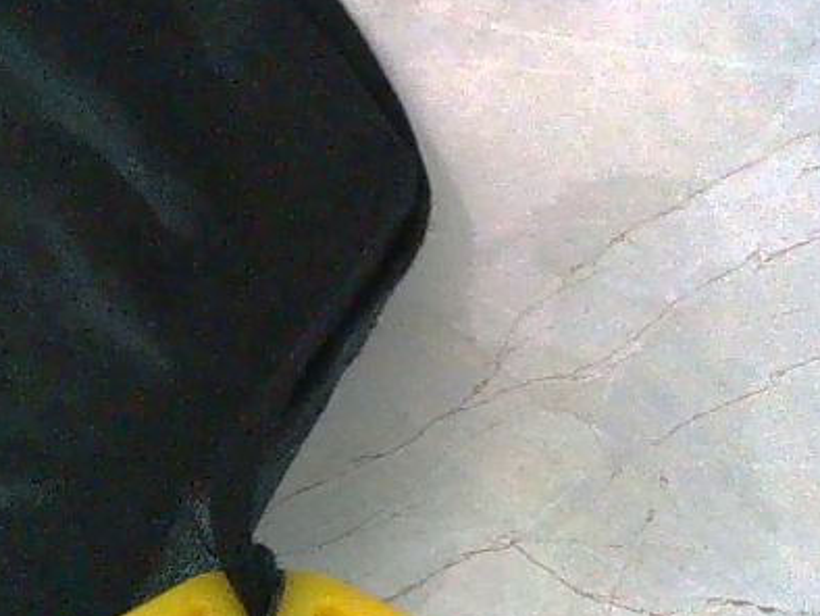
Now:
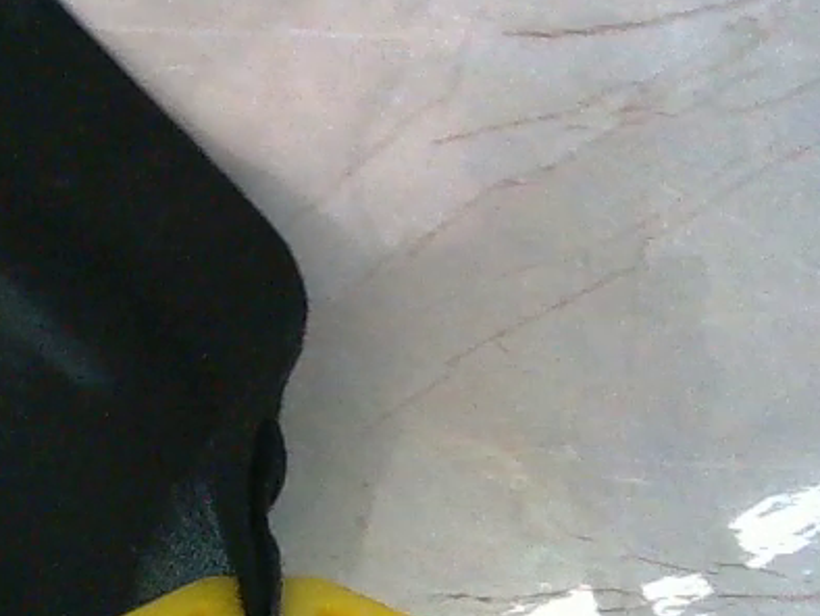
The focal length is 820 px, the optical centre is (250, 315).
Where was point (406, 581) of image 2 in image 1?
[689, 579]
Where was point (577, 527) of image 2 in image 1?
out of view
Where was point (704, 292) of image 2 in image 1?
out of view
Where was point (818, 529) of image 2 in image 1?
out of view
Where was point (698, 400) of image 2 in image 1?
out of view
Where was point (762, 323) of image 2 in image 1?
out of view
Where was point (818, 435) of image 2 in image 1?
out of view
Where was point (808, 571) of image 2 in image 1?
out of view
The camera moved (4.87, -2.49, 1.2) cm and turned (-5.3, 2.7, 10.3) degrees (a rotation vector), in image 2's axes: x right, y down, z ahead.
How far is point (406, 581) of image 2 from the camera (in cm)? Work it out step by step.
Same point in image 1: (689, 579)
Lens distortion: small
Without the rotation = (689, 579) rotated by (5.3, -2.7, -10.3) degrees = (664, 418)
Parallax in x = 664 − 406 = 258 px
Pixels from centre = 664 − 250 = 414 px
Depth = (focal length × move right − pixels from centre × move ahead) / parallax = (820 × 4.87 − 414 × 1.2) / 258 = (3993.4 − 496.8) / 258 = 3496.6 / 258 = 13.6 cm
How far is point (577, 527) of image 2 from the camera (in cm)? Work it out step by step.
Same point in image 1: out of view, so can't triangulate
Depth by eye ≈ 12.3 cm
